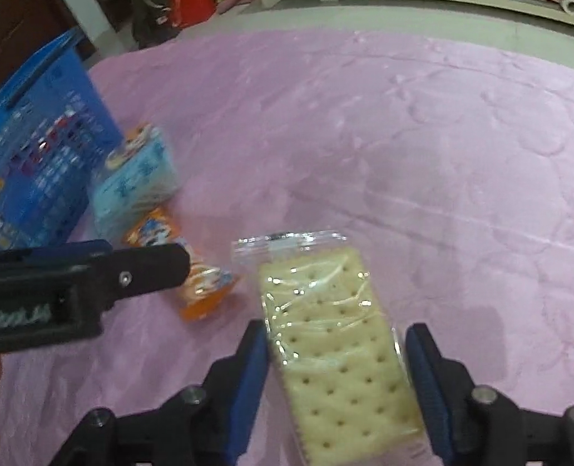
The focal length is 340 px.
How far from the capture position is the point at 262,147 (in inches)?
8.55

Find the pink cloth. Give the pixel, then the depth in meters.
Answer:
[503,198], 0.148 meters

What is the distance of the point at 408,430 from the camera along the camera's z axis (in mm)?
80

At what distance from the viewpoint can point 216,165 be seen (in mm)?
223

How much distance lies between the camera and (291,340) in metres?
0.099

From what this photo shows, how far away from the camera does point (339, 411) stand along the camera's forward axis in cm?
8.6

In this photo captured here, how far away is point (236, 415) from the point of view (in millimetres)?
69

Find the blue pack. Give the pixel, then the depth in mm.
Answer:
[136,187], 191 mm

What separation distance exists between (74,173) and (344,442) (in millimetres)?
264

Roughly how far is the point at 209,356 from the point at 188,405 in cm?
9.3

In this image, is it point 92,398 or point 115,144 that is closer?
point 92,398

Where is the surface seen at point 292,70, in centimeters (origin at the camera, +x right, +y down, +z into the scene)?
(0.1, -13.2, 25.6)

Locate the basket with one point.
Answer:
(53, 87)

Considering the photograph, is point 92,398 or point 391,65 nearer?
point 92,398

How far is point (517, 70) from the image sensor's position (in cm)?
18.8

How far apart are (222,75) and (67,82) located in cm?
14.2

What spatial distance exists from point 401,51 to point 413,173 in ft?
0.417

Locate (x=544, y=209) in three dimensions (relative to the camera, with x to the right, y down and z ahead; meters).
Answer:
(0.129, -0.013, 0.137)

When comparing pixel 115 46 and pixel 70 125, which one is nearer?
pixel 70 125

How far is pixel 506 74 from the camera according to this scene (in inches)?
7.41
